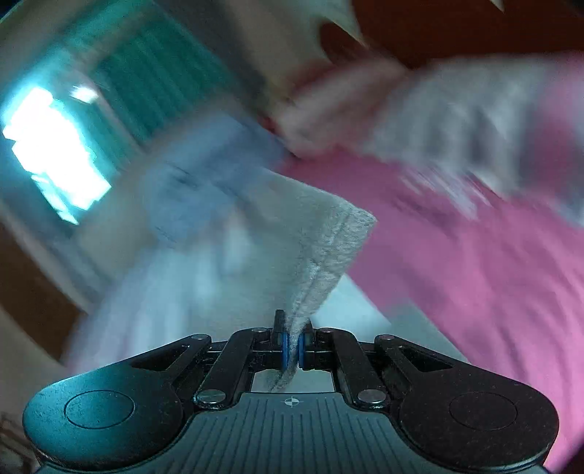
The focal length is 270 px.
> Which is nearer to us in this shot, point [66, 214] or the bed at [474, 263]? Use a full sentence.
Of the bed at [474, 263] and point [66, 214], the one nearer the lens is the bed at [474, 263].
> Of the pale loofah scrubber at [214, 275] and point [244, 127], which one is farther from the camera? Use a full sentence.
I can't tell, because I don't see any pale loofah scrubber.
